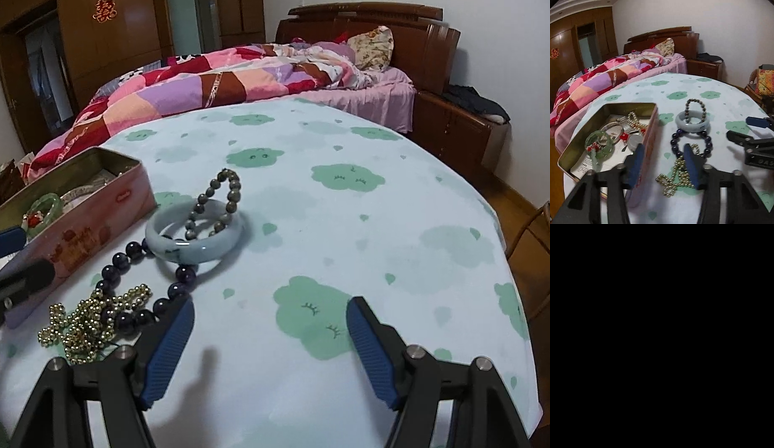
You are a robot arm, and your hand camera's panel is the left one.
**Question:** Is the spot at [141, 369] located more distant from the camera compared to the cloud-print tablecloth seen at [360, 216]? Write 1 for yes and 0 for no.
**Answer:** 0

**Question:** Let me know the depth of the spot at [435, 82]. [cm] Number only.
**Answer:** 114.9

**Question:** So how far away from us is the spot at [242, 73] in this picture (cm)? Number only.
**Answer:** 98.9

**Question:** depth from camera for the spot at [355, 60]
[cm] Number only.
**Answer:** 133.1

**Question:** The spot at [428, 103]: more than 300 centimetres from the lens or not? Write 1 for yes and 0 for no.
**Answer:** 0

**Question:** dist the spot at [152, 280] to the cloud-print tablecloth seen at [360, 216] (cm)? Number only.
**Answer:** 16.4

